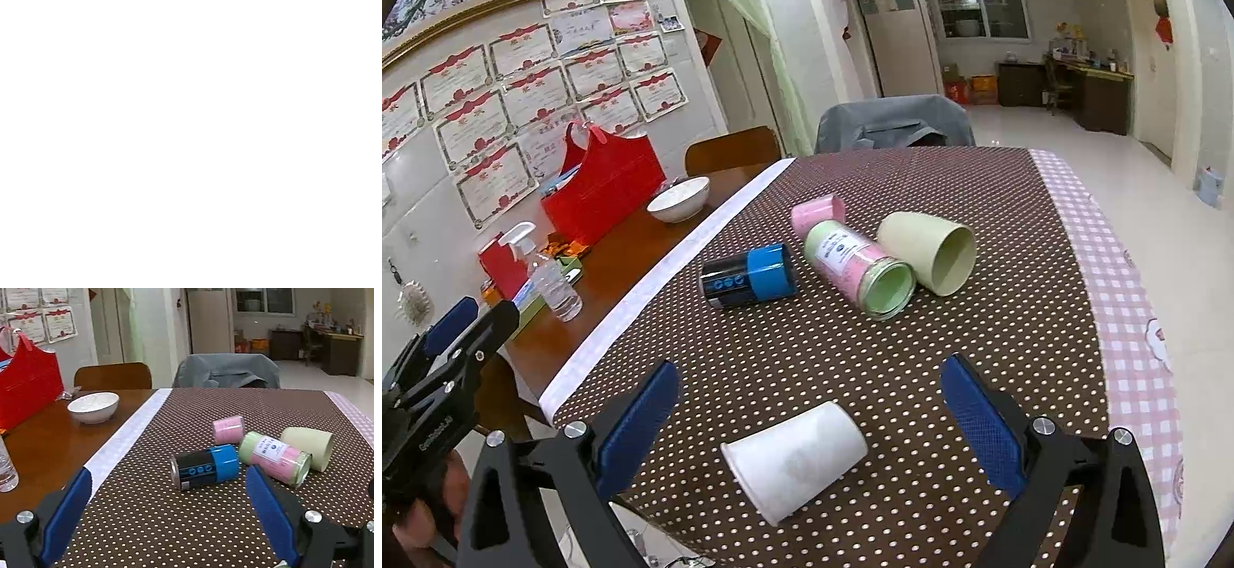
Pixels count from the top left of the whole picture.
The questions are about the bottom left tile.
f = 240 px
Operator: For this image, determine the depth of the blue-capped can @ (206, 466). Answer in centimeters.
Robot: 37.7 cm
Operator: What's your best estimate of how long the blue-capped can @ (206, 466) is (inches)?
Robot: 4.7 in
